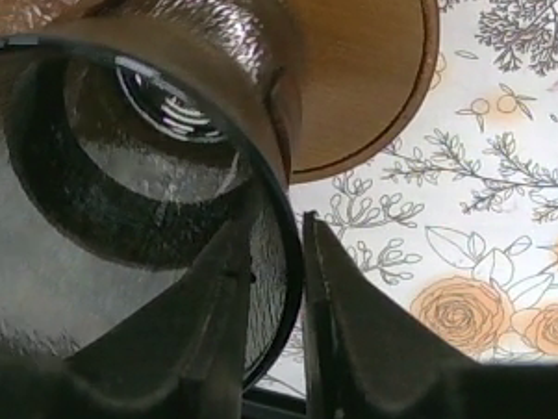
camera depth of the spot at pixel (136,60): 112 mm
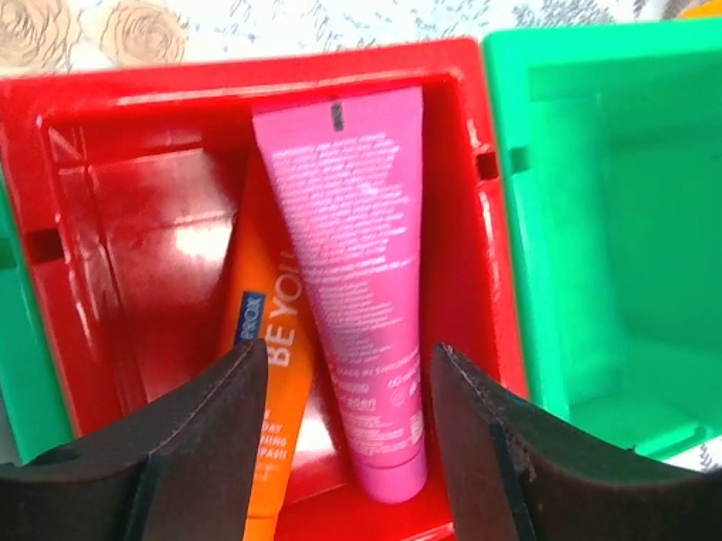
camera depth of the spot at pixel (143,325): 196 mm
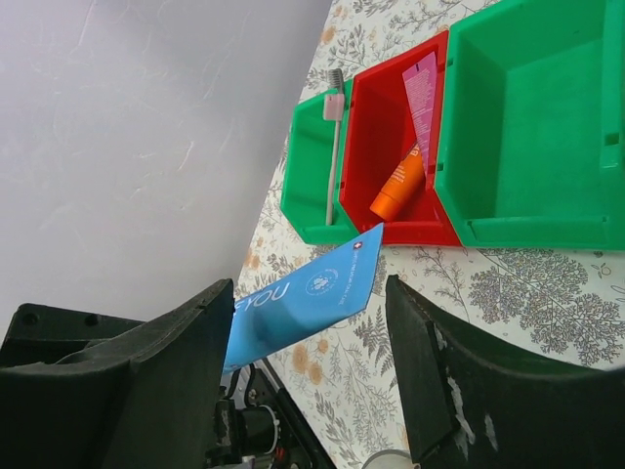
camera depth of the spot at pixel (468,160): 315 mm
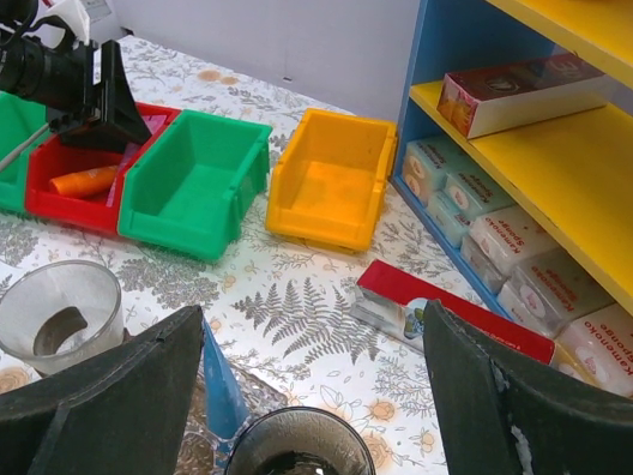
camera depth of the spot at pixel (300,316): 482 mm
